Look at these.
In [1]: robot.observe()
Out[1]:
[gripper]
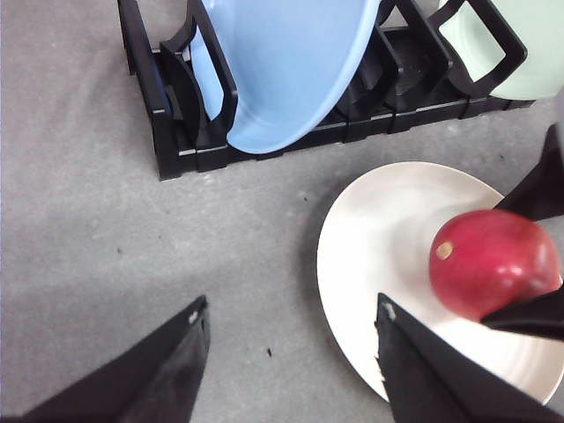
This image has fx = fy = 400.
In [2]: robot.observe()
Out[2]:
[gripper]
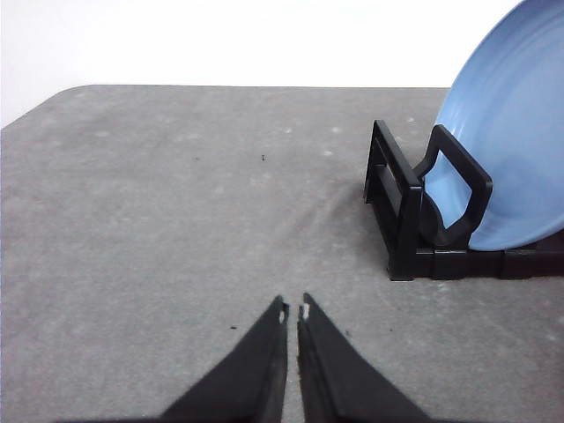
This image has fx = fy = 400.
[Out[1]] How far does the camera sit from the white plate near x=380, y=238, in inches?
12.9

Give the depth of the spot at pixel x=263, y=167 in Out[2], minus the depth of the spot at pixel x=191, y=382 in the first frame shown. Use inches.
13.7

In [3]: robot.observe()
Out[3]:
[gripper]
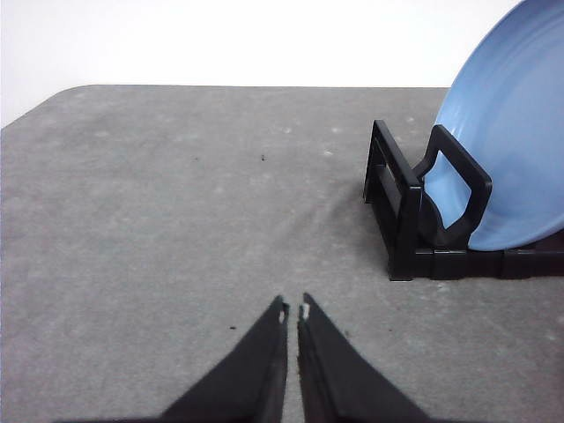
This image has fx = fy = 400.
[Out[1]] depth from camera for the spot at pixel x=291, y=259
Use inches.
12.2

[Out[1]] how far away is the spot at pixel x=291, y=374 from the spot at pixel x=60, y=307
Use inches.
6.2

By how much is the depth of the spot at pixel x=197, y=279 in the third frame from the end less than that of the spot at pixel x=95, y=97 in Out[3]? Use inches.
14.7

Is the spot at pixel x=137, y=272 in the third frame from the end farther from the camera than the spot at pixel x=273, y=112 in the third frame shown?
Nope

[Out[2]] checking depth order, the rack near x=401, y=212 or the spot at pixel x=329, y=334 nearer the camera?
spot at pixel x=329, y=334

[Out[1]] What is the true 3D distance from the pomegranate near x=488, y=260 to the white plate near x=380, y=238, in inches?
3.9

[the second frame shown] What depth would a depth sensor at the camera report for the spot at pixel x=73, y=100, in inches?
25.3

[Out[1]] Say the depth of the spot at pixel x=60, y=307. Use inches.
10.2

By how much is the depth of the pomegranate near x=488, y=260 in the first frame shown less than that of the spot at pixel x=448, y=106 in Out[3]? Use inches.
5.5

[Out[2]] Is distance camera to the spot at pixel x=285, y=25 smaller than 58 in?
Yep

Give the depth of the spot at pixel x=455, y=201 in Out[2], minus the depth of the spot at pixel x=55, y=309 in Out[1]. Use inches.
3.1

